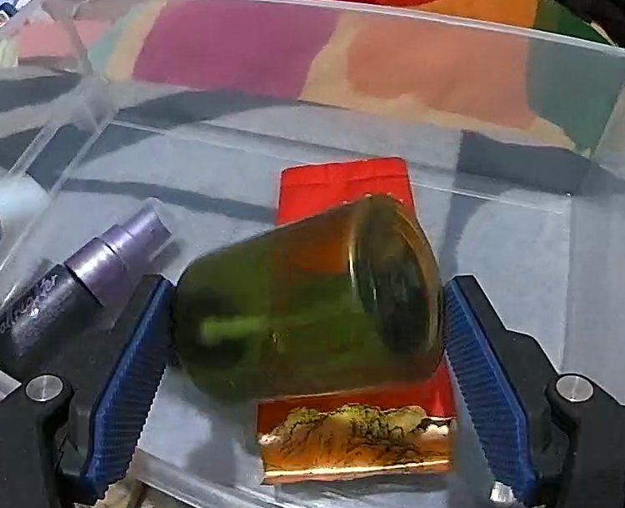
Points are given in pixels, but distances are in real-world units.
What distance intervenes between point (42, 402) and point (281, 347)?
48 mm

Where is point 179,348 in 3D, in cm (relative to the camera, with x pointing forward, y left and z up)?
(11.2, 2.9, -2.2)

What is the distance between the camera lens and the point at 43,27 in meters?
0.200

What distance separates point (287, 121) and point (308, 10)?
0.195 feet

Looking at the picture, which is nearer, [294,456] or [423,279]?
[423,279]

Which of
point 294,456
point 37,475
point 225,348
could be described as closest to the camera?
point 37,475

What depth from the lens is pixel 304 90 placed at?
20.5 cm

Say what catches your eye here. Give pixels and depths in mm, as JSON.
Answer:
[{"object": "purple spray bottle", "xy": [82, 286], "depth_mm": 178}, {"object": "green bottle", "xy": [315, 299], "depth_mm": 99}, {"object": "gold-printed packet", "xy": [357, 440], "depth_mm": 135}, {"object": "red envelope", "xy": [344, 182], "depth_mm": 209}]

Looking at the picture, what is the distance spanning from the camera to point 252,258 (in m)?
0.109

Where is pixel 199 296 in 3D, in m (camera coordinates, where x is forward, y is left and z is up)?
(0.111, 0.025, -0.010)

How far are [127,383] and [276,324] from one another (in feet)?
0.104

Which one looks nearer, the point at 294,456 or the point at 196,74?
the point at 294,456

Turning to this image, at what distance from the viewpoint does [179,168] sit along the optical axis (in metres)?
0.229

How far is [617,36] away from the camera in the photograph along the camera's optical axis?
396 millimetres

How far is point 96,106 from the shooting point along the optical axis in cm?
24.7

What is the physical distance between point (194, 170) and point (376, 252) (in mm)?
146

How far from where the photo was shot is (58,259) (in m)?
0.210

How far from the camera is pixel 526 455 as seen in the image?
6.8 centimetres
